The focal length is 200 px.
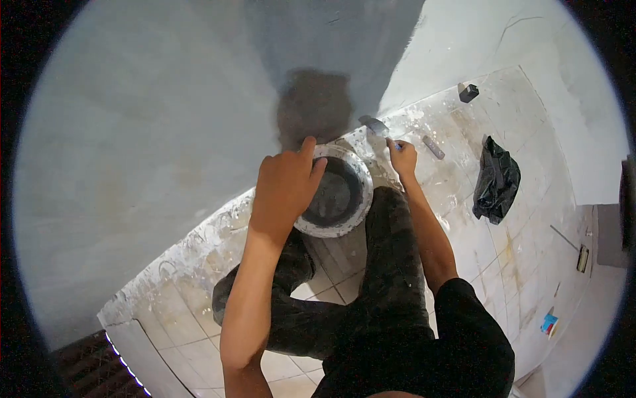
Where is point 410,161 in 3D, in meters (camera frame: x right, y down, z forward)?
(0.228, -0.115, 0.495)

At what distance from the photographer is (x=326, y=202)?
0.802 metres

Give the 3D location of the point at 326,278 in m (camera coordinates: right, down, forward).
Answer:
(0.014, 0.294, 0.793)

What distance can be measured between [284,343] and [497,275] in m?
1.066

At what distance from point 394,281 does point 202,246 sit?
81.0 cm

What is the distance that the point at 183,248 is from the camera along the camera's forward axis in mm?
804

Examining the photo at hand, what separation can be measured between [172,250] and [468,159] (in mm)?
1500

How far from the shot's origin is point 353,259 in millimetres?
793

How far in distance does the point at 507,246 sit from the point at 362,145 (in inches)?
36.80

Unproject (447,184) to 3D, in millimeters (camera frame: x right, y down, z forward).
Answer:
(543, -94, 768)

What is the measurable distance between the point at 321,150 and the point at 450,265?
0.490m

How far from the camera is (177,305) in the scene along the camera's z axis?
77.1 centimetres

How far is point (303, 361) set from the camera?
0.767 meters

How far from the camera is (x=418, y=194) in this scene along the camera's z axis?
1.499 ft

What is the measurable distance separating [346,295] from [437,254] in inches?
19.45

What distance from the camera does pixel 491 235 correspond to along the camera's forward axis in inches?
29.15

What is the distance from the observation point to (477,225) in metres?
0.755

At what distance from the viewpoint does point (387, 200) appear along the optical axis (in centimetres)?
58.6
